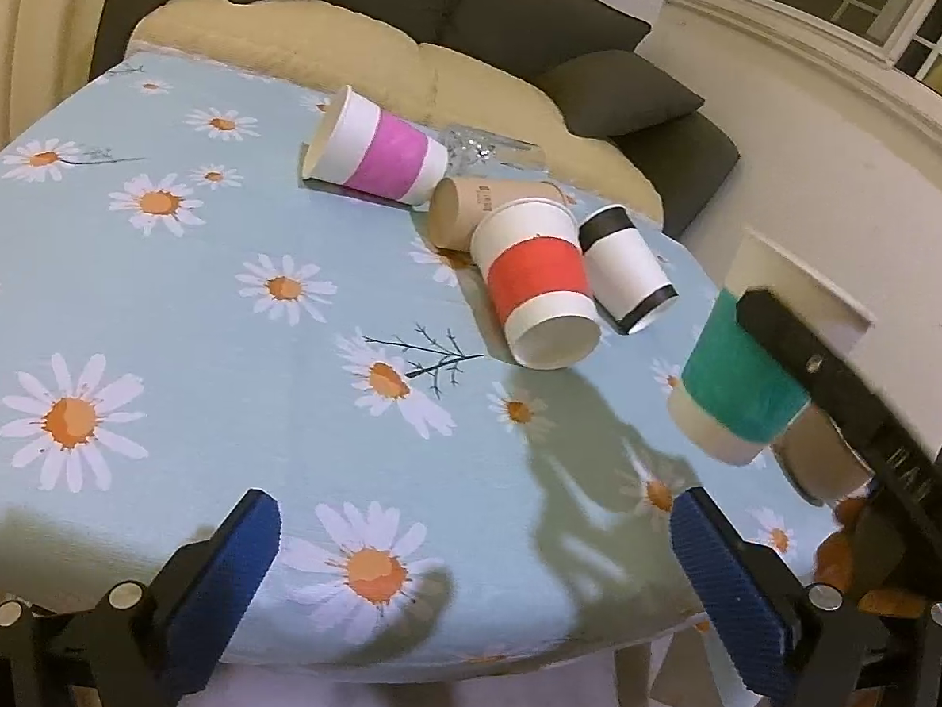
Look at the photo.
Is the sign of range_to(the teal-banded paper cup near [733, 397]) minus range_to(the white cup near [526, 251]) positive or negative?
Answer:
Negative.
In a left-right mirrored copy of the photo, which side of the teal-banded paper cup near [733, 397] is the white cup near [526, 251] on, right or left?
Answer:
Right.
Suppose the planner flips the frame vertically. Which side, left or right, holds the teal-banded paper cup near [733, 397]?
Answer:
Right.
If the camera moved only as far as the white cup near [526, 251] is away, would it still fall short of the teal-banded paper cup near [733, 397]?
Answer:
No.
